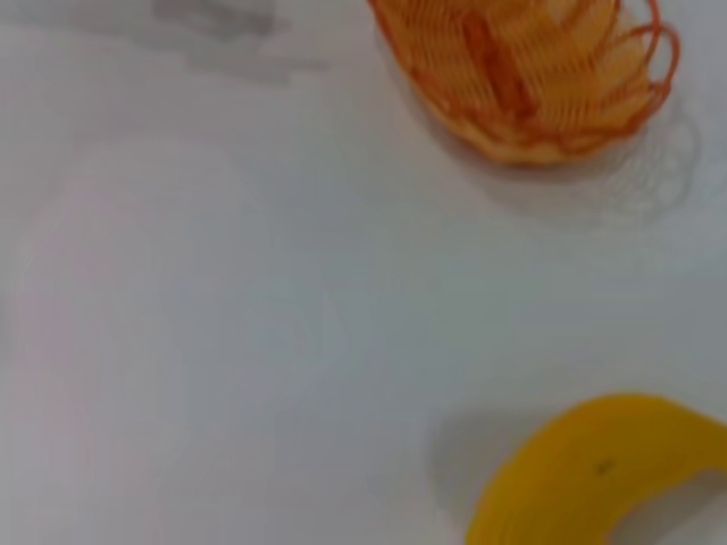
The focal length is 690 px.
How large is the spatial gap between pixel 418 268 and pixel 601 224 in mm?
82

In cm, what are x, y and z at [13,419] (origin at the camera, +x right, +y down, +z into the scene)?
(-13.1, 5.3, 25.5)

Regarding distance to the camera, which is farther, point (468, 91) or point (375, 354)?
point (468, 91)

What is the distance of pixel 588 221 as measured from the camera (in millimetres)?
297

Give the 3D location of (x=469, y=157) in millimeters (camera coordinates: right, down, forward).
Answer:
(46, -54, 318)

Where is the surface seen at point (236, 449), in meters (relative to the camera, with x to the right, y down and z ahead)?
(-0.048, 0.063, 0.247)

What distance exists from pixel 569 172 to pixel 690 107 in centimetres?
7.4

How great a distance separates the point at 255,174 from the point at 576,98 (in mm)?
156

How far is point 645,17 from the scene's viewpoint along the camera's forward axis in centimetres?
36.4

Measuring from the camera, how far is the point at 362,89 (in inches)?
13.53

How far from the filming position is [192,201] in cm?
30.8

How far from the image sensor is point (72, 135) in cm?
33.0

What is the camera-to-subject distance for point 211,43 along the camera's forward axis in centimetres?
36.3

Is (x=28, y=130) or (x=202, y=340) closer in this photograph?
(x=202, y=340)

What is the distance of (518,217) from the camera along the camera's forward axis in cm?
29.9

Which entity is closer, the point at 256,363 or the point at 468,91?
the point at 256,363

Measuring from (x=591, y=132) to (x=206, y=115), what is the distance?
0.179 meters

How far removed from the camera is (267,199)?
0.308 metres

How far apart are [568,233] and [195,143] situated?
17.6 cm

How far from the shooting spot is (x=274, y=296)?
0.920ft

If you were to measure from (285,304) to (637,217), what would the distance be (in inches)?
6.10
